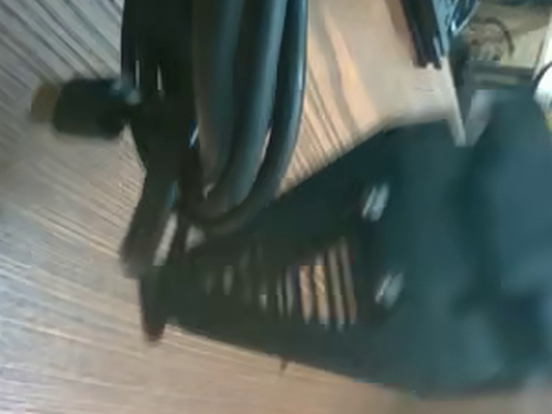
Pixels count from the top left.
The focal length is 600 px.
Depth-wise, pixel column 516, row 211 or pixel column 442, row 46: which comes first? Pretty sure it's pixel column 516, row 211.
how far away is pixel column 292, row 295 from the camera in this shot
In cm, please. Somewhere near 14.4 cm.
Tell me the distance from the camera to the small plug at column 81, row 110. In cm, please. 13.1 cm, roughly.
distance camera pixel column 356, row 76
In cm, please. Close to 40.6 cm.
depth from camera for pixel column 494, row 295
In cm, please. It's roughly 13.4 cm from the lens.
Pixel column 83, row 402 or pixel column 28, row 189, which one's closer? Closer: pixel column 28, row 189
